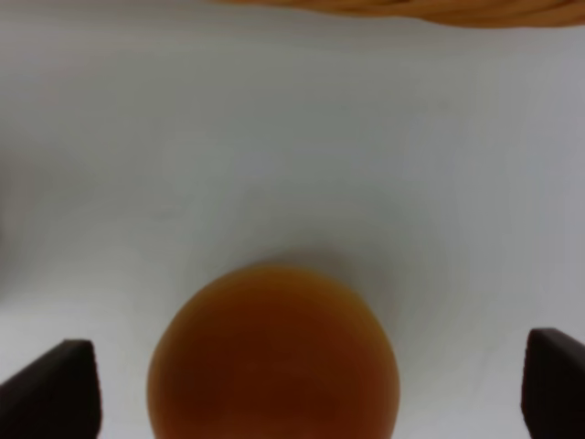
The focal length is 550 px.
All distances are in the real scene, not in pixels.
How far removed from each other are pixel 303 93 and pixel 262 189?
0.033 m

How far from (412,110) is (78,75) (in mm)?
105

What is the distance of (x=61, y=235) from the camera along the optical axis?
0.562 feet

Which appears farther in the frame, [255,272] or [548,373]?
[255,272]

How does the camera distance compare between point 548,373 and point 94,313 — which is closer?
point 548,373

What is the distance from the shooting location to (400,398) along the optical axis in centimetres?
17.9

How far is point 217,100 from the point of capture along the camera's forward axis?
0.173m

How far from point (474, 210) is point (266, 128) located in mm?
72

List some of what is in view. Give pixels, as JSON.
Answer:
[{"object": "red-yellow fruit", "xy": [273, 357]}]

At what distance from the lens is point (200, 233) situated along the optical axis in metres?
0.174

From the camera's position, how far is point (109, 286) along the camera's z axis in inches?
6.79

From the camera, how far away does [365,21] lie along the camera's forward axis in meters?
0.176

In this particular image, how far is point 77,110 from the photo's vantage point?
17.1 centimetres

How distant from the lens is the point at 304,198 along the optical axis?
0.576 feet

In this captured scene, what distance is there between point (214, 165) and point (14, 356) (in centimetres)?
8.5

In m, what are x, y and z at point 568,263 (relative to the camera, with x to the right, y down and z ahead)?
(0.090, 0.013, 0.182)

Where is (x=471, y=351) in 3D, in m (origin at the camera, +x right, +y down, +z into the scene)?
(0.058, 0.042, 0.180)
